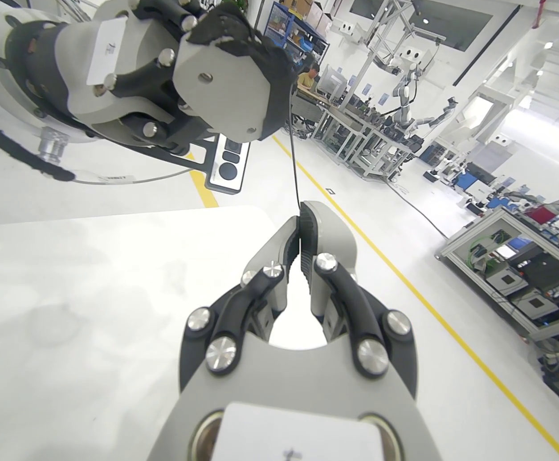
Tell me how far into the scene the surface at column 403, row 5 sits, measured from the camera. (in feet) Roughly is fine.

9

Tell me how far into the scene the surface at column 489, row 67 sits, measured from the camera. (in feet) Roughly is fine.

12

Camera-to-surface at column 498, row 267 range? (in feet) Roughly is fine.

7

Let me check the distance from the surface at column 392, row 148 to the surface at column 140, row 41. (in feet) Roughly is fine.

15

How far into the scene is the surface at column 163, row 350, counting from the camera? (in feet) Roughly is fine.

1

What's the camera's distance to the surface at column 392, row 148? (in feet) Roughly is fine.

12

